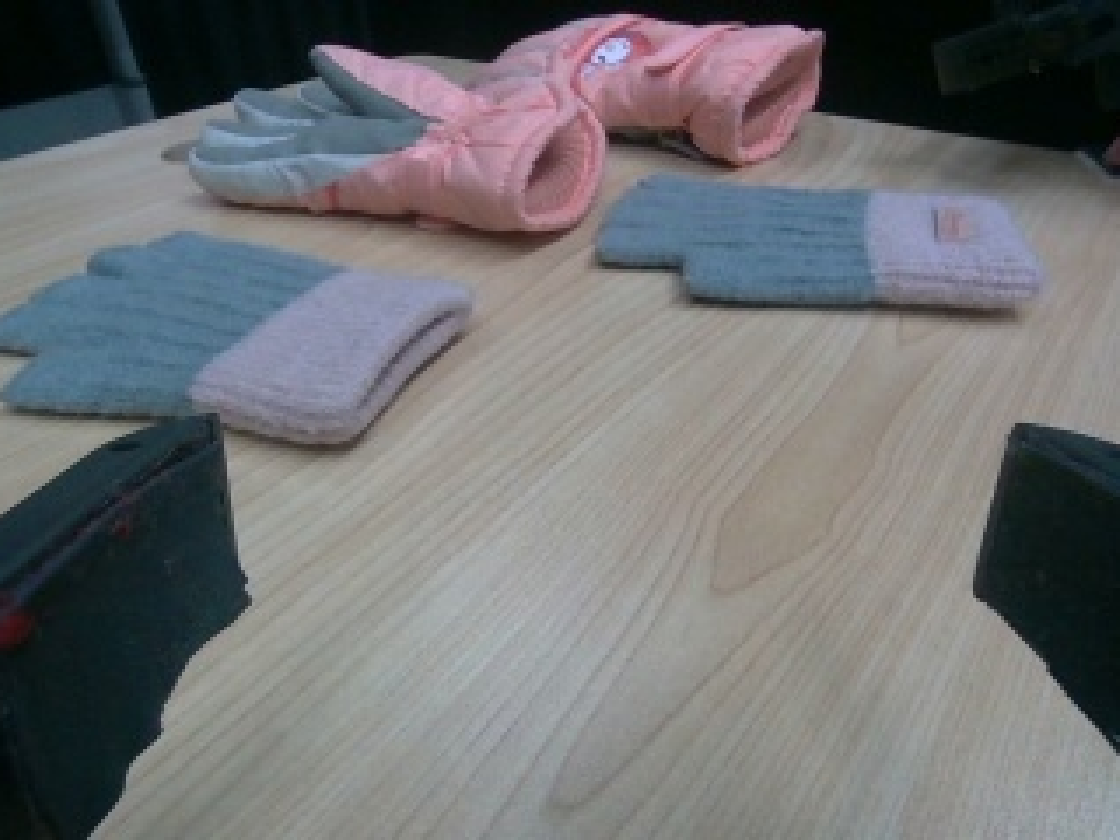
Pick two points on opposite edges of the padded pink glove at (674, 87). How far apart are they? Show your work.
True span ≈ 18.4 cm
Edge pixels: (481, 75), (813, 97)
Span in pixels = √((813 − 481)² + (97 − 75)²) = 333 px
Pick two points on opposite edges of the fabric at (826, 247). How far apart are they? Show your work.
True span ≈ 15.3 cm
Edge pixels: (600, 232), (1036, 262)
Span in pixels = √((1036 − 600)² + (262 − 232)²) = 437 px
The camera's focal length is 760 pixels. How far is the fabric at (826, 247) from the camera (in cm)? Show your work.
Depth = focal length × true span ÷ span in pixels = 760 × 15.3 ÷ 437 = 26.6 cm
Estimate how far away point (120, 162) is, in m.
0.424
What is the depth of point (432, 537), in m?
0.181
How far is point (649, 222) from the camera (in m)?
0.309
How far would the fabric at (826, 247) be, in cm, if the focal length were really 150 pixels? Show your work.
Depth = focal length × true span ÷ span in pixels = 150 × 15.3 ÷ 437 = 5.3 cm
